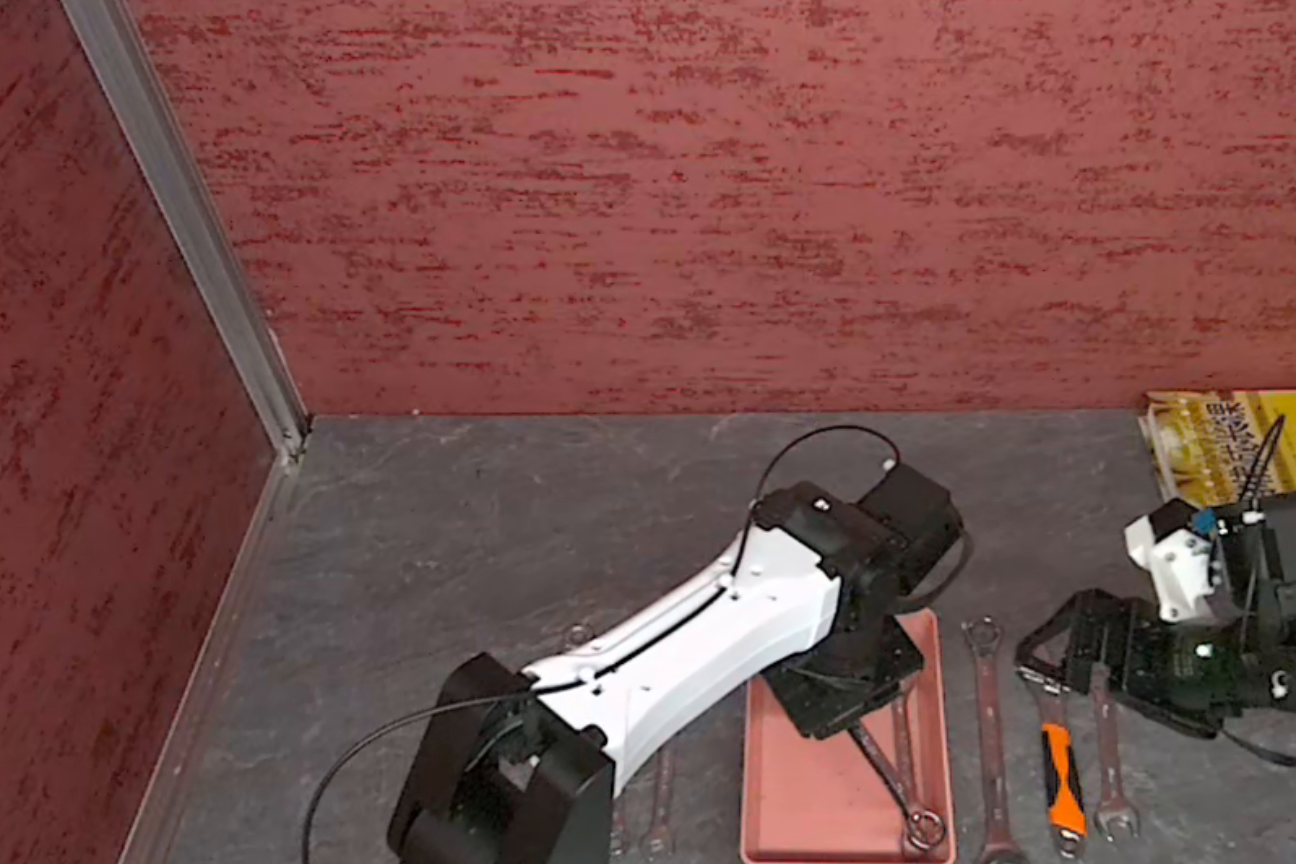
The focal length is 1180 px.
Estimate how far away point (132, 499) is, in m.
0.990
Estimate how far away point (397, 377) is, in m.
1.227
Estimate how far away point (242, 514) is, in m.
1.201
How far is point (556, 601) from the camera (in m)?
1.098
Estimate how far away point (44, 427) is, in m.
0.871
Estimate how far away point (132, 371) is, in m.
0.988
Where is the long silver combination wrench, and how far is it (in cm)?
(999, 861), 91.9 cm
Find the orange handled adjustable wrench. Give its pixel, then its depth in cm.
(1064, 790), 96.0 cm
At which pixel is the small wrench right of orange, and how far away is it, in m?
(1114, 824), 0.946 m
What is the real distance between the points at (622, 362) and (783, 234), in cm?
23.2
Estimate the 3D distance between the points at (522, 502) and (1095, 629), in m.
0.632
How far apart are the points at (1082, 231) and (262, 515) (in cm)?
87.0
